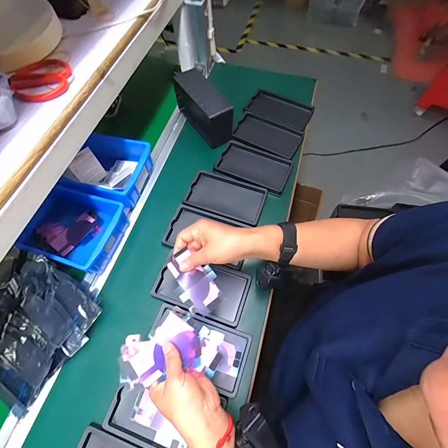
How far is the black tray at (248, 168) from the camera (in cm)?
58.9
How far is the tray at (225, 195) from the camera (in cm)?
55.2
